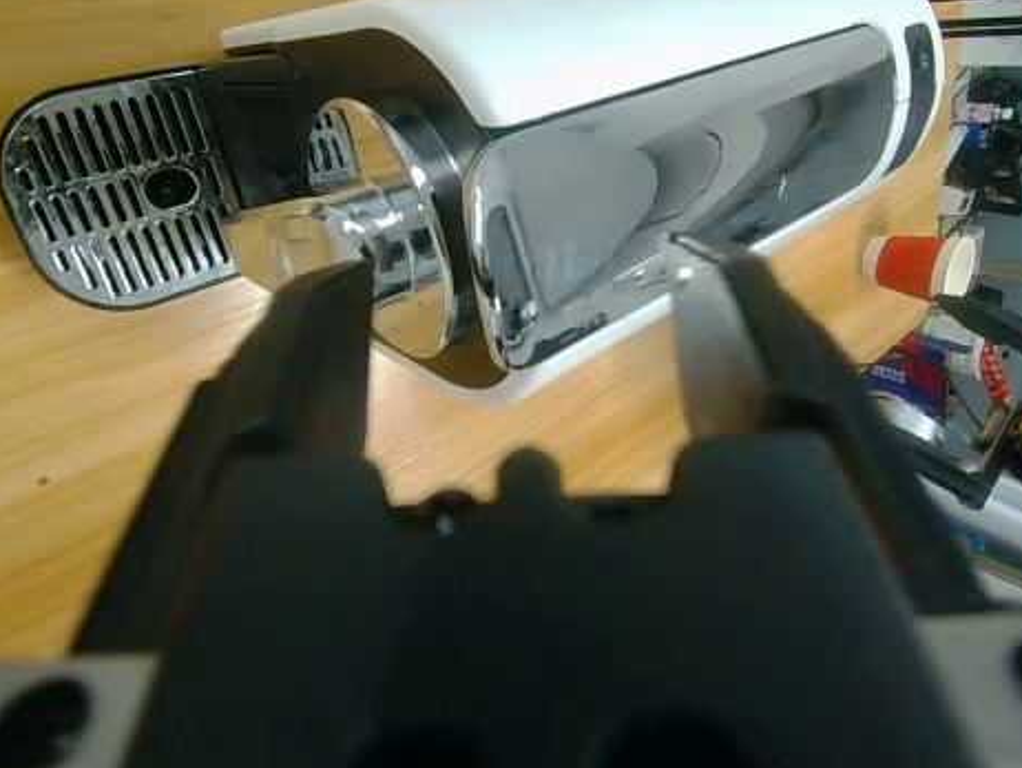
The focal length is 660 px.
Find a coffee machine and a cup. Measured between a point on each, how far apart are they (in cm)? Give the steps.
Coffee machine: at (501, 140), depth ≈ 13.2 cm
Cup: at (919, 266), depth ≈ 70.1 cm
Difference across the image ≈ 44.4 cm
Depth difference = 70.1 − 13.2 = 56.9 cm
Straight-line distance = √(difference across the image² + depth difference²) = √(44.4² + 56.9²) = 72.2 cm
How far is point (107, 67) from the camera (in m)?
0.254
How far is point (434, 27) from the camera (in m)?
0.134
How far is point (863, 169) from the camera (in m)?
0.220
